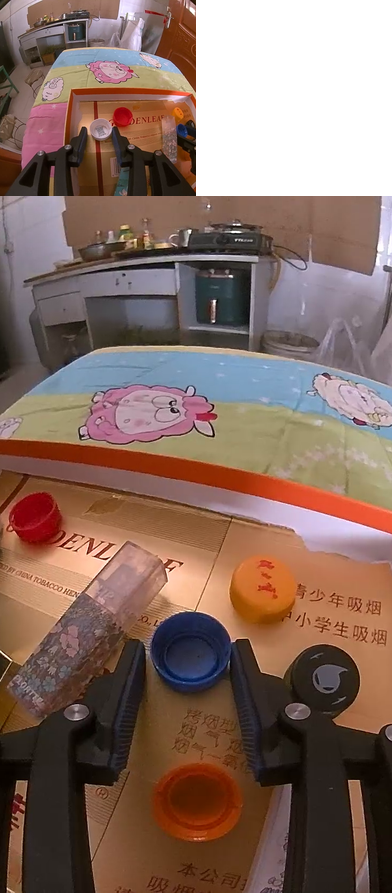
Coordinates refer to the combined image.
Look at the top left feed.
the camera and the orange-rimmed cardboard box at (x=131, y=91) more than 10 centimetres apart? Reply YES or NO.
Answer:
YES
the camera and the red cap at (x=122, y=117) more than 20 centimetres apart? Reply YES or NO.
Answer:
NO
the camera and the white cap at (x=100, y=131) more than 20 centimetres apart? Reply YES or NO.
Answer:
NO
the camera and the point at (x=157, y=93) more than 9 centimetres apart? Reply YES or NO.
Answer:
YES
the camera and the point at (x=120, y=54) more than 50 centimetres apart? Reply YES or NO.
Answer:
NO
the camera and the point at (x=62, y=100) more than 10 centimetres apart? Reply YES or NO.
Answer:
YES
